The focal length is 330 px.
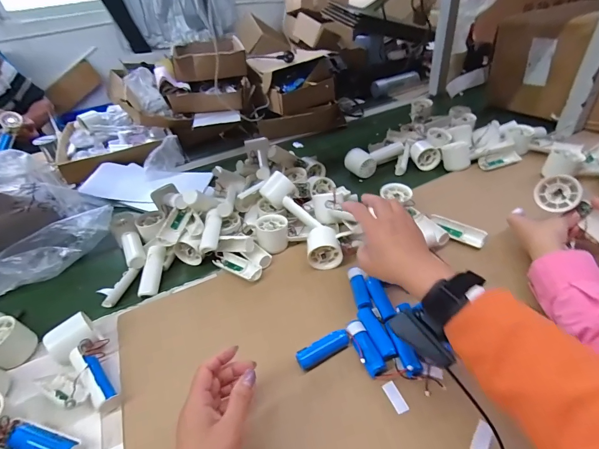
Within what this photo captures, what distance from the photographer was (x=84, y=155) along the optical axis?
94.2 cm

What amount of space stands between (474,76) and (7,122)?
1.491 m

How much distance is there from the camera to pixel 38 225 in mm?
633

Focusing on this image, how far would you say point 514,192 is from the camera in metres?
0.703

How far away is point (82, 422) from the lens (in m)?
0.410

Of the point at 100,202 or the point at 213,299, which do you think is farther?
the point at 100,202

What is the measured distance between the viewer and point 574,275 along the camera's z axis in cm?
41.4

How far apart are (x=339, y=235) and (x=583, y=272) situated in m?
0.326

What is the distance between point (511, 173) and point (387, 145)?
0.278m

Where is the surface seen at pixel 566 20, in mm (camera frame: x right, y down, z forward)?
(624, -478, 768)

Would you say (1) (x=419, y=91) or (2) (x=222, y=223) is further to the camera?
(1) (x=419, y=91)

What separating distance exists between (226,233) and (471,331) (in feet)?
1.399

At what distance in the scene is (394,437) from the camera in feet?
1.230

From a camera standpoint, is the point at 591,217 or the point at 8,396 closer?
the point at 8,396

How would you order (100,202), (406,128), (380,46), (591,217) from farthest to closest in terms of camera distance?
1. (380,46)
2. (406,128)
3. (100,202)
4. (591,217)

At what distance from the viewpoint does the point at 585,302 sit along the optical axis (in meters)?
0.384

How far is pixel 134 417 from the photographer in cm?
40.9

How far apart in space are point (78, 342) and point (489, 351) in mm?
499

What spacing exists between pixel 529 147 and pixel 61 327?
0.963 m

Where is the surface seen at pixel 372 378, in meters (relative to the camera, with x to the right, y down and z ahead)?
(0.092, 0.195, 0.415)

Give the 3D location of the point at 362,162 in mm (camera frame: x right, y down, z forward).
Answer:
(145, -141, 752)

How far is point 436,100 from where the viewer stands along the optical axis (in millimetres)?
1159

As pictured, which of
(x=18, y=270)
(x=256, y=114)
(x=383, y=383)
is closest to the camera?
(x=383, y=383)
